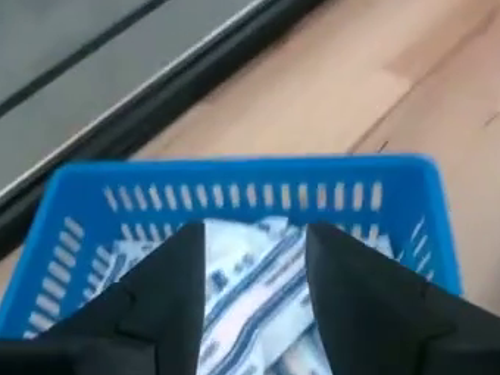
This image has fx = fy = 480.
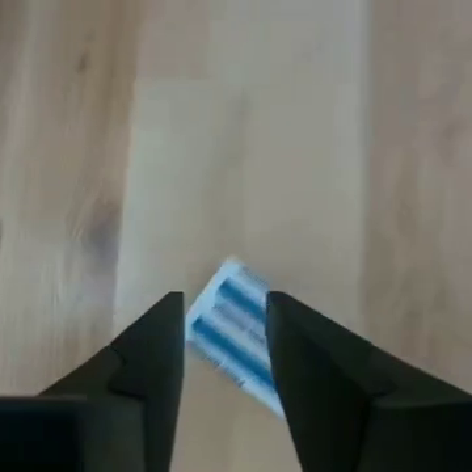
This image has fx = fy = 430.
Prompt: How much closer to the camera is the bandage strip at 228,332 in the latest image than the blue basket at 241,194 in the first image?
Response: 1.5 inches

